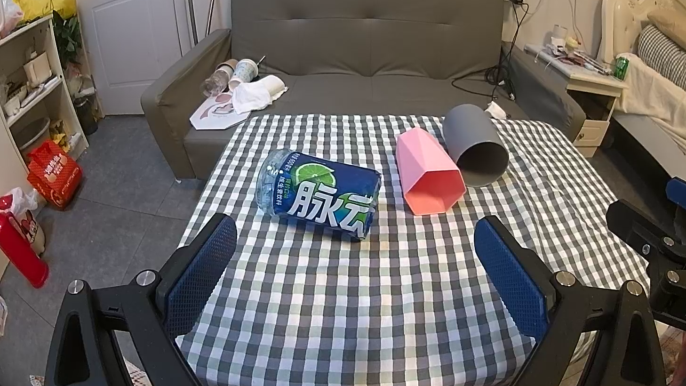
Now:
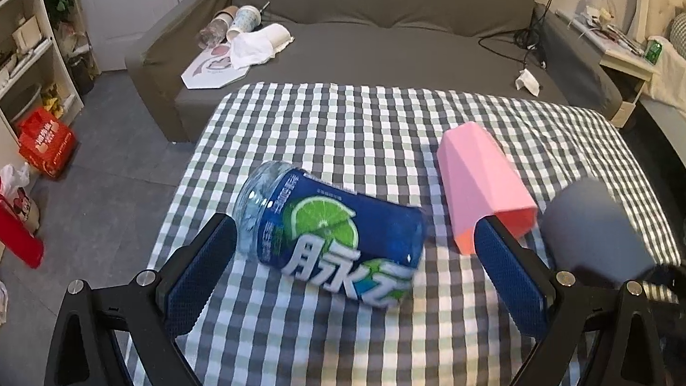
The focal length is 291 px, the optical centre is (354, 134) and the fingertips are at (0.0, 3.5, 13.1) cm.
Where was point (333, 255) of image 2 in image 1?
[321, 192]
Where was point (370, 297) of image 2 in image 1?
[345, 222]
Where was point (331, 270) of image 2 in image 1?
[320, 205]
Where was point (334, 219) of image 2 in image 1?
[321, 173]
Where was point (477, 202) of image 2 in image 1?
[417, 170]
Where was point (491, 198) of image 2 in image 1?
[424, 166]
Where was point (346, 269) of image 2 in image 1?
[329, 202]
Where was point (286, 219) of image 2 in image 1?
[292, 174]
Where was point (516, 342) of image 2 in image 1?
[464, 274]
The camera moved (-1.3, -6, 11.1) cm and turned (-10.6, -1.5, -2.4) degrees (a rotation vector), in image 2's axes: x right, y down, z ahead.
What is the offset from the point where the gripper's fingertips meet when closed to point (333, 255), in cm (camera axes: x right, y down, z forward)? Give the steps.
Match in image 1: (321, 192)
Lens distortion: small
Without the rotation = (321, 192) rotated by (10.6, 1.5, 2.4) degrees = (328, 136)
Disparity in y = 136 - 255 = -119 px
Pixels from centre = 136 - 134 = 2 px
Depth = (focal length * move down - pixels from centre * move ahead) / disparity = (291 * (-6) - 2 * 11.1) / (-119) = (-1746 - 22.2) / (-119) = -1768.2 / (-119) = 14.9 cm
Right of the camera: about -1.2 cm
Down from the camera: about 6.6 cm
From the fingertips = (right, down, depth) - fingertips = (-1.2, 6.6, 14.9) - (0.0, 3.5, 13.1) = (-1.2, 3.1, 1.8) cm
Between the fingers? no
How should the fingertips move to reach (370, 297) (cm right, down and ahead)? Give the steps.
Match in image 1: (345, 222)
Lens distortion: too large to triangulate
Depth by eye: about 14.3 cm
Right of the camera: about 0.9 cm
Down from the camera: about 9.0 cm
From the fingertips = (right, down, depth) - fingertips = (0.9, 9.0, 14.3) - (0.0, 3.5, 13.1) = (0.9, 5.5, 1.2) cm
Between the fingers? no
